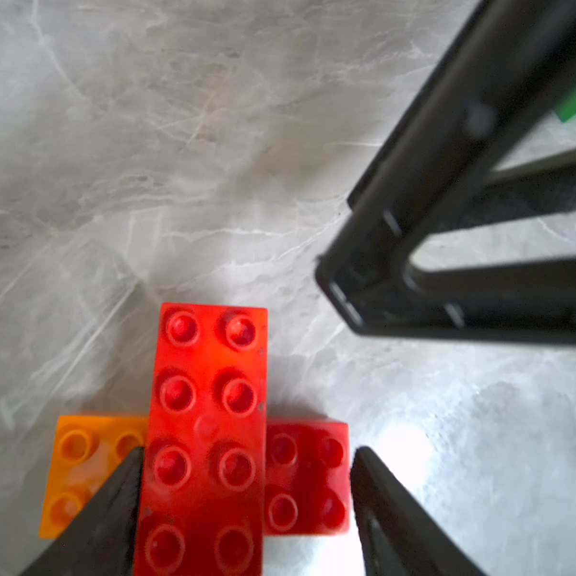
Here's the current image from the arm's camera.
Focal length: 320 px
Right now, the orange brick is 5.3cm from the gripper tips.
